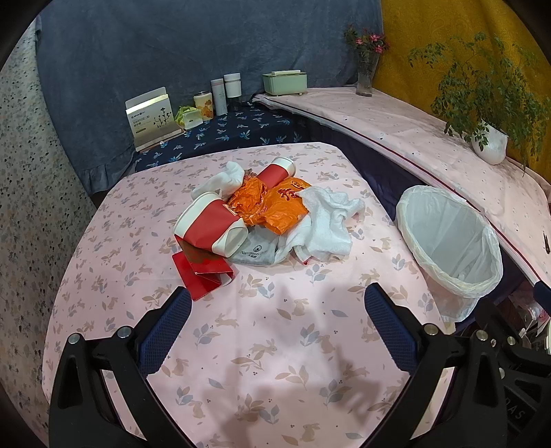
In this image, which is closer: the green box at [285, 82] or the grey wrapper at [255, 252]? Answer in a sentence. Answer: The grey wrapper is closer.
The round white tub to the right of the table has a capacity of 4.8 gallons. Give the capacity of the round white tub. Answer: The round white tub has a capacity of 4.8 gallons.
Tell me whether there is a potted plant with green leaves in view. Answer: Yes, there is.
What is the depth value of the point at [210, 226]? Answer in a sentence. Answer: The depth is 276 mm.
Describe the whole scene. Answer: A table with a pale pink patterned covering holds a pile of crumpled orange and white bags along with some red items. A round white tub stands to its right, with plants and a few containers further back. Black gripper parts show along the bottom and right edges.
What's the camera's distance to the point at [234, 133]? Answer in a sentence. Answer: The point at [234, 133] sits about 728 mm away.
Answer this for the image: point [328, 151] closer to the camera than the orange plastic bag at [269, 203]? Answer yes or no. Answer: no
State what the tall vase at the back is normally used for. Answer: It is normally used for holding flowers.
